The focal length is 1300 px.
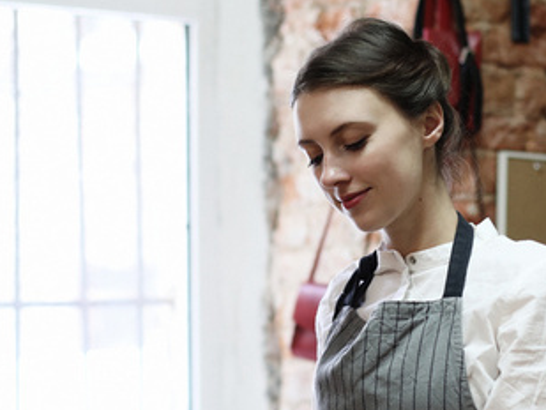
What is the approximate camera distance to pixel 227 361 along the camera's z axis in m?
3.67

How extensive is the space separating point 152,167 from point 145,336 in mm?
467

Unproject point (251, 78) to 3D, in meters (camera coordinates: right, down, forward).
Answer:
(-0.06, -0.35, 3.67)

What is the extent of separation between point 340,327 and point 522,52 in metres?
1.58

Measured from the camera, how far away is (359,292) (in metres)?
1.97

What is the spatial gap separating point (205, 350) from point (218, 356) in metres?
0.05

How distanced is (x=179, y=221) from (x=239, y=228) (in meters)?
0.17

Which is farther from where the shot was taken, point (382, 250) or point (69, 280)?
point (69, 280)

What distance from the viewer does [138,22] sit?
11.7 ft

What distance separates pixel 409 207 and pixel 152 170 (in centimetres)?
181

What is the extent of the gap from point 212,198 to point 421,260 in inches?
72.5

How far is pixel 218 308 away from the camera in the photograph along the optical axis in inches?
144

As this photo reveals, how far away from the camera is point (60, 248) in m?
3.40

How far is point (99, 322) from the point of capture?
11.3 ft

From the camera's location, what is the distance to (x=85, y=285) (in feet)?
11.3

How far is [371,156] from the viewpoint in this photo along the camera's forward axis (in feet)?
5.87

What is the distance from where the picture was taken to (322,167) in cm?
184

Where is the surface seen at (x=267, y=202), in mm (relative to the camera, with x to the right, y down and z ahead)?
(-15, -7, 3610)

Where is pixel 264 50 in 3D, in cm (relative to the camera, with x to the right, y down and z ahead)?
(-3, -43, 364)

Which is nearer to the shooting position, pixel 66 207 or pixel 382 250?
pixel 382 250

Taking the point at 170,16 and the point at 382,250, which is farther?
the point at 170,16
